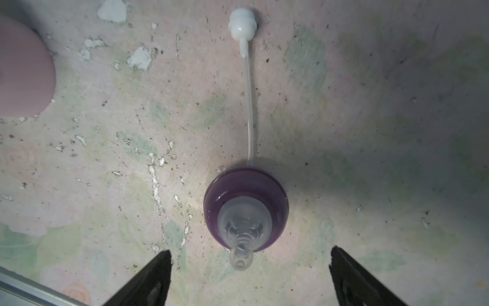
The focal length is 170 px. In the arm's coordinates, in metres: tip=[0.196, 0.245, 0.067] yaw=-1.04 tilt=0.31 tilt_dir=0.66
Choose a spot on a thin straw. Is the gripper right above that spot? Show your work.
Thin straw: at (249, 105)
Going straight down, the gripper lands at: (249, 234)
Offset right in the picture ≈ -0.002 m
Offset up in the picture ≈ 0.082 m
Picture right, in the arm's axes = (cos(yaw), sin(yaw)) = (cos(-1.04), sin(-1.04)) = (0.506, -0.862)
Picture up, in the arm's axes = (-sin(yaw), cos(yaw)) = (0.862, 0.506)
Move = offset right * picture right + offset up * picture up = -0.002 * (0.506, -0.862) + 0.082 * (0.862, 0.506) = (0.070, 0.043) m
Goal = tip + move = (0.196, 0.245) + (0.070, 0.043) = (0.266, 0.288) m
Distance to move = sqrt(0.070^2 + 0.043^2) = 0.082 m
Lined up (within 0.02 m)? 0.082 >= 0.02, so no
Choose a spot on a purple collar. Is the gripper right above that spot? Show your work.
Purple collar: at (245, 188)
Going straight down, the gripper lands at: (249, 234)
Offset right in the picture ≈ -0.003 m
Offset up in the picture ≈ 0.026 m
Picture right, in the arm's axes = (cos(yaw), sin(yaw)) = (cos(-1.04), sin(-1.04)) = (0.506, -0.862)
Picture up, in the arm's axes = (-sin(yaw), cos(yaw)) = (0.862, 0.506)
Move = offset right * picture right + offset up * picture up = -0.003 * (0.506, -0.862) + 0.026 * (0.862, 0.506) = (0.021, 0.016) m
Goal = tip + move = (0.196, 0.245) + (0.021, 0.016) = (0.217, 0.261) m
Distance to move = sqrt(0.021^2 + 0.016^2) = 0.026 m
Lined up (within 0.02 m)? 0.026 >= 0.02, so no
